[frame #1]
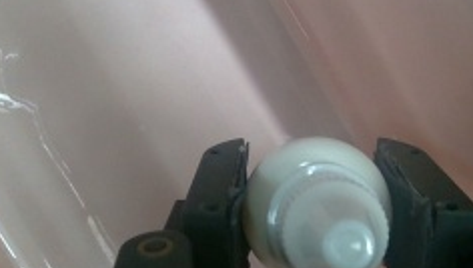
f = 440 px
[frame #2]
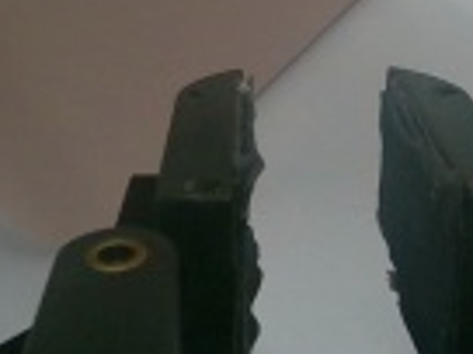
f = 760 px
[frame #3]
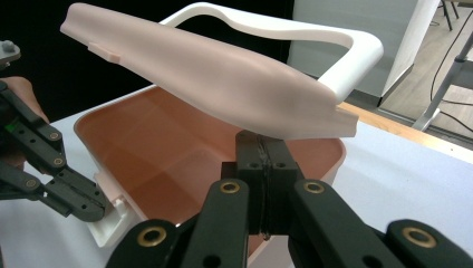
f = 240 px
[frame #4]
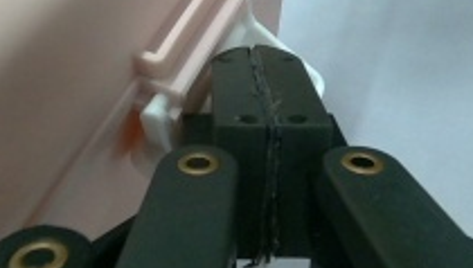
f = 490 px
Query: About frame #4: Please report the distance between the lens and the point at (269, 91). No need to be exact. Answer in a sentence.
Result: Looking through the camera, the point at (269, 91) is about 90 millimetres away.
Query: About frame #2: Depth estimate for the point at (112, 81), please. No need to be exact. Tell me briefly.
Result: The point at (112, 81) sits 164 millimetres from the camera.
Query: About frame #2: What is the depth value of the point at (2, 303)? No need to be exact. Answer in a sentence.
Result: The estimated depth of the point at (2, 303) from the camera is 200 millimetres.
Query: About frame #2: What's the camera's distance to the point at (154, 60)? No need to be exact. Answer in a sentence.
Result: Relative to the camera, the point at (154, 60) sits at a depth of 170 millimetres.
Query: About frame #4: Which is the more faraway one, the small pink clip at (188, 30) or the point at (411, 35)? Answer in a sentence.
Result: Ranking the small pink clip at (188, 30) and the point at (411, 35) by depth, the farther comes out as the point at (411, 35).
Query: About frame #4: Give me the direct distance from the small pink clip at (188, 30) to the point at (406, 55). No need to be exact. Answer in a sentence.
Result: A straight line from the small pink clip at (188, 30) to the point at (406, 55) would be 210 millimetres long.
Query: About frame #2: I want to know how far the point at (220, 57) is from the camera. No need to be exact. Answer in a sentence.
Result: The z-distance from the camera to the point at (220, 57) is 189 millimetres.
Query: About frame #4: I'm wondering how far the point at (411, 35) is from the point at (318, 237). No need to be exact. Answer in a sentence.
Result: The direct distance between the point at (318, 237) and the point at (411, 35) works out to 228 millimetres.
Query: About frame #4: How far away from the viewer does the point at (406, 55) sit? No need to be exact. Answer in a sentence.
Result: In camera coordinates, the point at (406, 55) has a depth of 269 millimetres.
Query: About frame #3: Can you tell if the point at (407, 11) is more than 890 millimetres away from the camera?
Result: yes
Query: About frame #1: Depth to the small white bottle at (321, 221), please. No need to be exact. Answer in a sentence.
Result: The range from the camera to the small white bottle at (321, 221) is 76 millimetres.
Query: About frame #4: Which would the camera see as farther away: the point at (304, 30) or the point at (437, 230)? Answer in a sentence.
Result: Of the two, the point at (304, 30) and the point at (437, 230), the farther is the point at (304, 30).
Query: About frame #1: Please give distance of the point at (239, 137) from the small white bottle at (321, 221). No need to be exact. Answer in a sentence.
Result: Between the point at (239, 137) and the small white bottle at (321, 221), the distance is 104 millimetres.
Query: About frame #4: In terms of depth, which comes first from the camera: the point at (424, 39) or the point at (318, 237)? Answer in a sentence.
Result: Between the point at (424, 39) and the point at (318, 237), the lens is nearest to the point at (318, 237).
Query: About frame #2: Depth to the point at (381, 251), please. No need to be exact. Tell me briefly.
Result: The point at (381, 251) is at a depth of 191 millimetres.
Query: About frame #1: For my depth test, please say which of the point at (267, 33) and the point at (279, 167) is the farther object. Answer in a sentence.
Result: Seen from the camera, of the point at (267, 33) and the point at (279, 167) the further one is the point at (267, 33).
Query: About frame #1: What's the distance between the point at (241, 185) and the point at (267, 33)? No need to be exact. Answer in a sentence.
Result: The point at (267, 33) lies at a distance from the point at (241, 185) of about 104 millimetres.
